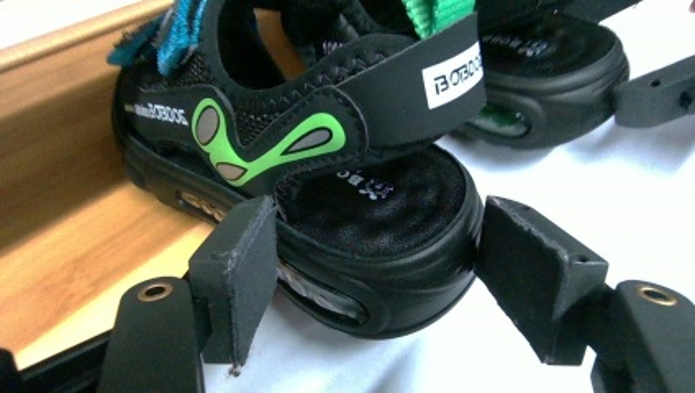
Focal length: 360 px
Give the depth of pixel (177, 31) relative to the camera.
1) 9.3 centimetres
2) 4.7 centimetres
1
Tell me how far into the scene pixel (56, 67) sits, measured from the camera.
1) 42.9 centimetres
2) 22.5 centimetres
2
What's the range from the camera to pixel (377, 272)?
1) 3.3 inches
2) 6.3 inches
1
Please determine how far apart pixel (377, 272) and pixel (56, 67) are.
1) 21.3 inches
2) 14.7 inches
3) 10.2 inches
3
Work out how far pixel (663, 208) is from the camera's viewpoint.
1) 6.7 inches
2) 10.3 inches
1
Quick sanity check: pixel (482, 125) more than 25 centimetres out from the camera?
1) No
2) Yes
1
